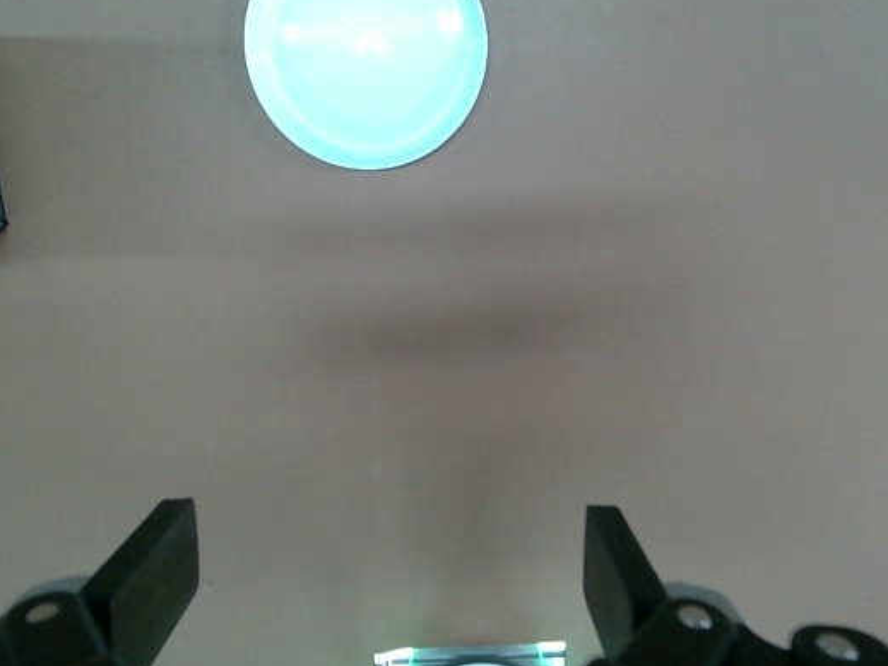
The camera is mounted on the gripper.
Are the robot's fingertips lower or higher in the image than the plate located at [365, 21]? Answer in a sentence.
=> In the image, the robot's fingertips appear lower than the plate located at [365, 21].
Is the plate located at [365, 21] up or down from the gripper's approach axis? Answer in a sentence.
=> Move up.
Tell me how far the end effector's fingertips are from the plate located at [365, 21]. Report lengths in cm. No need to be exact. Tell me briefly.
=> Close to 44 cm.
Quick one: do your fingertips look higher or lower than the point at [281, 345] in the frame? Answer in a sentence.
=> In the frame, the fingertips appear lower than the point at [281, 345].
